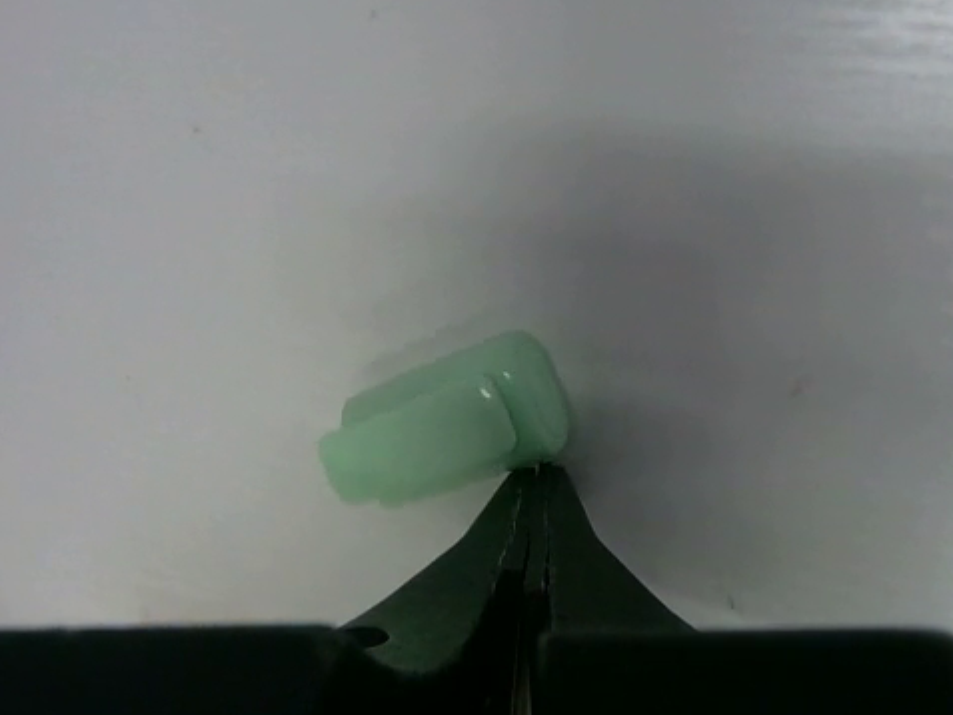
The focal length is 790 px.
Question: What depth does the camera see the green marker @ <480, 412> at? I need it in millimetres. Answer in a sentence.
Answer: The green marker @ <480, 412> sits about 141mm away.

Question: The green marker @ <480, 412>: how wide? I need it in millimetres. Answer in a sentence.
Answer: It measures about 24mm.

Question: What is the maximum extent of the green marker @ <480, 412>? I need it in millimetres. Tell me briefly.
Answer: Maybe 47mm.

